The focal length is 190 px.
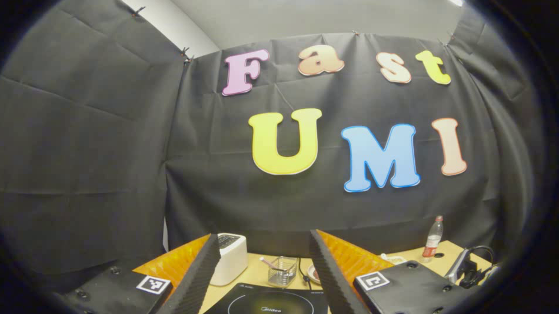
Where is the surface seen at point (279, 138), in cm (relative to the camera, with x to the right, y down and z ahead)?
(0.2, -10.0, 89.7)

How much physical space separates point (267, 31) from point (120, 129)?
8.892ft

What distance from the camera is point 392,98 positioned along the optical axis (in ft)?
2.69

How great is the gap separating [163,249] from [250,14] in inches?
127.36

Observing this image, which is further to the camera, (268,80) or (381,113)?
(268,80)

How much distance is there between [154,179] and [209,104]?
605mm

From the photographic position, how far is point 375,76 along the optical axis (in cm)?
87.5

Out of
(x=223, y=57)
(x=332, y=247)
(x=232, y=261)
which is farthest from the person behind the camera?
(x=223, y=57)

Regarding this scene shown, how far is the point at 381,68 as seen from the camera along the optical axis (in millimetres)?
881

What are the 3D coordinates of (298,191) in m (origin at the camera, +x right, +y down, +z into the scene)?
(0.085, 0.174, 0.824)

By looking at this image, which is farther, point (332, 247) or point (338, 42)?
point (338, 42)

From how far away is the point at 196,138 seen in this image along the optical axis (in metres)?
0.99

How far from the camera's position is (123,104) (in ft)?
2.34

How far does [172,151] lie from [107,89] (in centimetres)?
57.6

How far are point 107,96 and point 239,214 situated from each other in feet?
3.23

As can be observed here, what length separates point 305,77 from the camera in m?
0.97

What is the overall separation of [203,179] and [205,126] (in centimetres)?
34.6

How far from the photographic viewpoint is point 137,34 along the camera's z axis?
28.93 inches

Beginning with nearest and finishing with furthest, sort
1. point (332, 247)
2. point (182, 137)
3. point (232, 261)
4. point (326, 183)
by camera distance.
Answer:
point (332, 247) < point (232, 261) < point (326, 183) < point (182, 137)

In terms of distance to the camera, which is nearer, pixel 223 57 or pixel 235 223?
pixel 235 223

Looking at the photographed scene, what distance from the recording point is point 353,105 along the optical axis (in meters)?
0.86

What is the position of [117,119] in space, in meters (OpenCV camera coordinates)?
(-0.810, -0.219, 0.676)

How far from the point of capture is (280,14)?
199.5 centimetres
